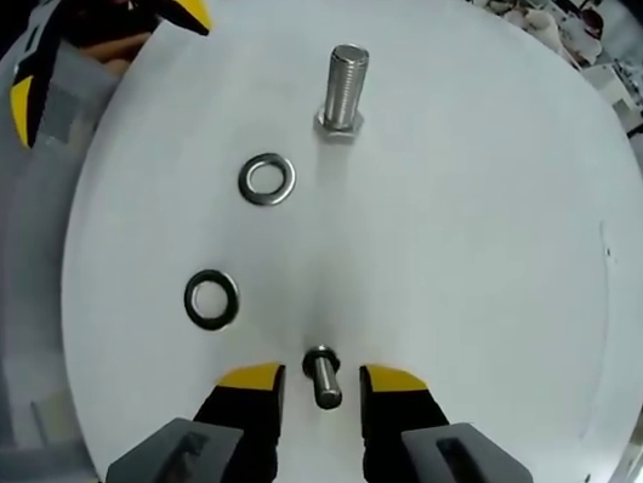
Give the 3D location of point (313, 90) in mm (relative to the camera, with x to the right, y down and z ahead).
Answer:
(-5, -117, 174)

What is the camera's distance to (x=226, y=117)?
6.55 inches

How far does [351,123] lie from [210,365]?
174 mm

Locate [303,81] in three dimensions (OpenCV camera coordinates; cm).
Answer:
(-1.3, -12.7, 17.6)

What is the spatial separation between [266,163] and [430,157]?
0.375 ft

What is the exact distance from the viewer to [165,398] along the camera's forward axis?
0.123 m

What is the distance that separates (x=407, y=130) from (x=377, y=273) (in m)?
0.108

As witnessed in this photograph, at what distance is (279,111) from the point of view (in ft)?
0.553

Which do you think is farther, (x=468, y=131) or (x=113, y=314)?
(x=468, y=131)

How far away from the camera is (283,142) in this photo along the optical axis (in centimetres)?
16.3

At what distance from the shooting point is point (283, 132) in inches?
6.47

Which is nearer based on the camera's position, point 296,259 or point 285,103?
point 296,259

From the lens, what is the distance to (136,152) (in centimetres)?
15.8

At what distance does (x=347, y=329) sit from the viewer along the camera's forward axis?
0.459 ft

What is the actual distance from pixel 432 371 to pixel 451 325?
0.032m

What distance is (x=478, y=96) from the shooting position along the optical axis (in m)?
0.188
